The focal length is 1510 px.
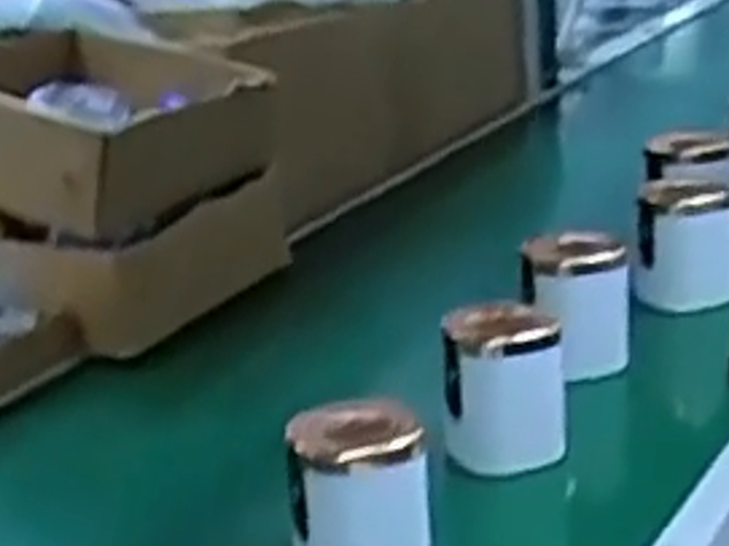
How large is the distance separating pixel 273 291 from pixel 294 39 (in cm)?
26.7

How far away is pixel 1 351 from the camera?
2.986 ft

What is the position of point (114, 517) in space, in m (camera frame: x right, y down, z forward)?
(-0.147, 0.143, 0.871)

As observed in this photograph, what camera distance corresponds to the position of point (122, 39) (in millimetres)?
1105

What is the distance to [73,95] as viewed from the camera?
3.029 feet

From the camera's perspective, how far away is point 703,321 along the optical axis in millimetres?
976

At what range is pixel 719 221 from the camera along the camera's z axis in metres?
0.957

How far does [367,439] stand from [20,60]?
582 mm

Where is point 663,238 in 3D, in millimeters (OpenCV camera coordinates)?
(185, -21, 962)

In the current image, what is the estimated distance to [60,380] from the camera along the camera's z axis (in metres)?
0.910

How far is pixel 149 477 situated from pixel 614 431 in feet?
0.910

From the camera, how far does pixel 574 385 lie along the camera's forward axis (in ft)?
2.874

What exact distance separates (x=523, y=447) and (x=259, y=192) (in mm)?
361

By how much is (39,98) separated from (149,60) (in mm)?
179

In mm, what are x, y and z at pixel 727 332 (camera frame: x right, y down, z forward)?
(229, 38, 983)

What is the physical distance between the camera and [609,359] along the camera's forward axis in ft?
2.850

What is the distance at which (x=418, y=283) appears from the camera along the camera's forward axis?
1.149 m
